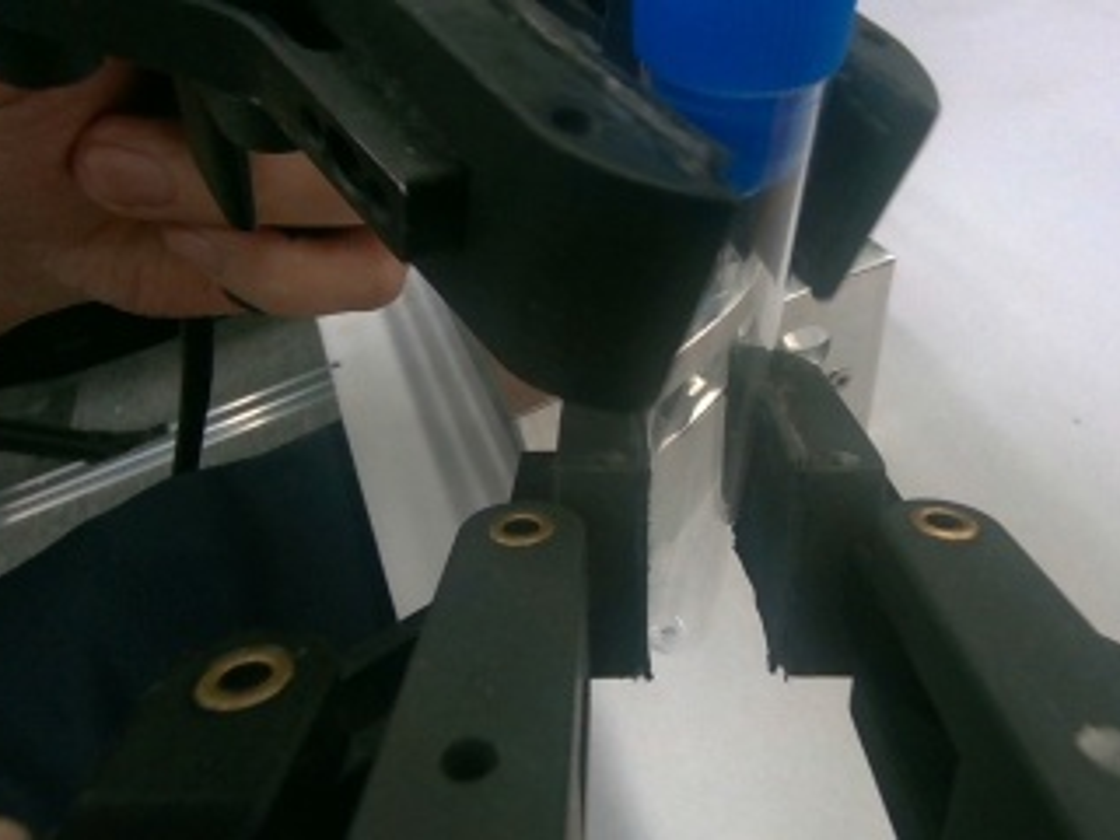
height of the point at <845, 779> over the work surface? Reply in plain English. It's 0.0 cm up.
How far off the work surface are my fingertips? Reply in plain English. The tips are 10.4 cm up.
